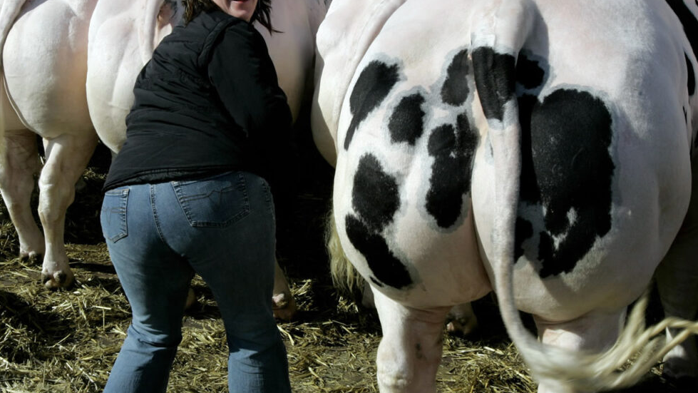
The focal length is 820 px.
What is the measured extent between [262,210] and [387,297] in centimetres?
48

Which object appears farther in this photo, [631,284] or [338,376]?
[338,376]

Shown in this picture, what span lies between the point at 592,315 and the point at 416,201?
61 cm

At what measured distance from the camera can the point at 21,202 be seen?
492 centimetres

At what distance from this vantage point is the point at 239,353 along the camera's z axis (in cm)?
267

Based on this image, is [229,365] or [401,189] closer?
[401,189]

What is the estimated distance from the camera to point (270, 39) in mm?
4072

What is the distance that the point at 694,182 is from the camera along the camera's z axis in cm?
343

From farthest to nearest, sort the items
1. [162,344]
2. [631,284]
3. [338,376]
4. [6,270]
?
[6,270] → [338,376] → [162,344] → [631,284]

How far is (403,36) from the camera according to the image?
2.47m

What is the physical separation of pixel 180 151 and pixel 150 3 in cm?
161

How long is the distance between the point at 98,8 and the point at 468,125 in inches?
97.4

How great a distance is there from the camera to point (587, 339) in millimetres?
2388

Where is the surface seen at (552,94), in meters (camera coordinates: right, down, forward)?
(0.55, -0.27, 2.21)

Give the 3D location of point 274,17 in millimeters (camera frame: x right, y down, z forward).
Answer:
(-379, -905, 4143)

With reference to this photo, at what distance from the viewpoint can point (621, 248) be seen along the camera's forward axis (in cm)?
219

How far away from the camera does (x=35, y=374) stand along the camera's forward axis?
368cm

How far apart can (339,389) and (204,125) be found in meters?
1.73

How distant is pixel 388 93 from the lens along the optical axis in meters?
2.38

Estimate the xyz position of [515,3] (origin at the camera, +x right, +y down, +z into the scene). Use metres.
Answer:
(0.47, -0.55, 2.33)

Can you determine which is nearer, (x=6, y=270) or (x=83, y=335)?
(x=83, y=335)

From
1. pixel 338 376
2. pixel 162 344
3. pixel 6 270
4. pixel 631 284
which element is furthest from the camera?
pixel 6 270

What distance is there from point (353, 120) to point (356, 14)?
1327mm
